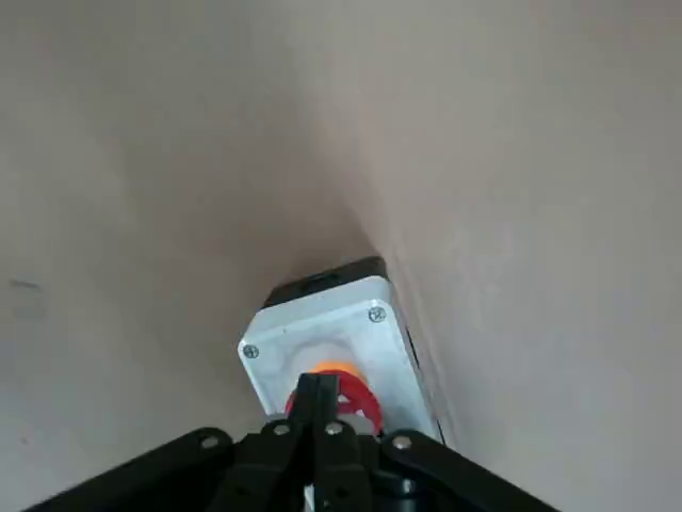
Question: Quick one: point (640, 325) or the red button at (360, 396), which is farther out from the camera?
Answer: point (640, 325)

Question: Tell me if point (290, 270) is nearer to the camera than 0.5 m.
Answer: yes

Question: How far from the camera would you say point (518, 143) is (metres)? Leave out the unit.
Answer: 0.207

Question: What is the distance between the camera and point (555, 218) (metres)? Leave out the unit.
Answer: 0.217

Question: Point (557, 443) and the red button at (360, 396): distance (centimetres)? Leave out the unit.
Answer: 17.3

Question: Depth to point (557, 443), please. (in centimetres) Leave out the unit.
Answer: 25.8

